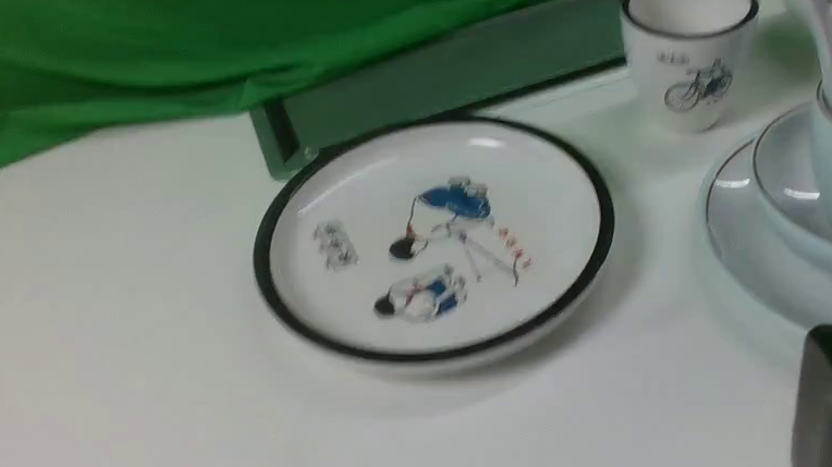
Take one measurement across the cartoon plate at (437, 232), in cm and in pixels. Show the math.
Actual span ~ 18.4 cm
Edge pixels: (258, 284), (611, 209)
Span in the image = sqrt((611 - 258)**2 + (284 - 209)**2) = 361 px
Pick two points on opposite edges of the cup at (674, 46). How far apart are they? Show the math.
Actual span ~ 6.8 cm
Edge pixels: (622, 33), (740, 63)
Span in the image = sqrt((740 - 622)**2 + (63 - 33)**2) = 122 px
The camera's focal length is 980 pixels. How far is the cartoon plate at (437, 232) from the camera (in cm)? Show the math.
Distance = focal length * actual span / span in the image = 980 * 18.4 / 361 = 50.0 cm
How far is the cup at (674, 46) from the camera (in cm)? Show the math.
Distance = focal length * actual span / span in the image = 980 * 6.8 / 122 = 54.6 cm
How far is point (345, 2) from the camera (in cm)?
68.7
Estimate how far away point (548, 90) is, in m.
0.650
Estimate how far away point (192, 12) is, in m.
0.650
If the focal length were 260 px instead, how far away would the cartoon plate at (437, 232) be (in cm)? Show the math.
Distance = focal length * actual span / span in the image = 260 * 18.4 / 361 = 13.3 cm
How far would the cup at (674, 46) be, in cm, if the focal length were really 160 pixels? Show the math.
Distance = focal length * actual span / span in the image = 160 * 6.8 / 122 = 8.9 cm
